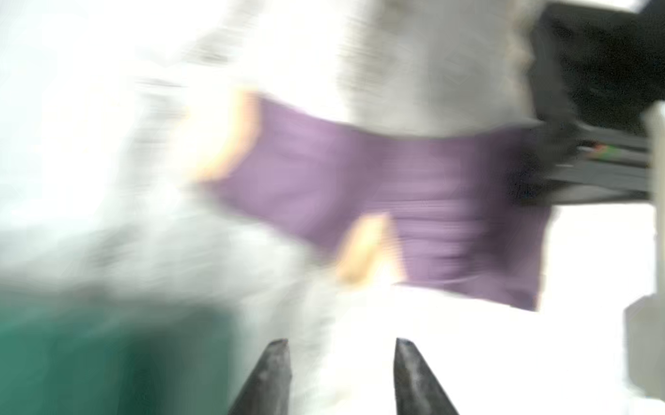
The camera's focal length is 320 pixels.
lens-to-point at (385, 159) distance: 9.3 inches
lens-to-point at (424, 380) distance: 3.2 inches
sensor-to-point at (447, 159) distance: 8.9 inches
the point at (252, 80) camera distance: 10.5 inches
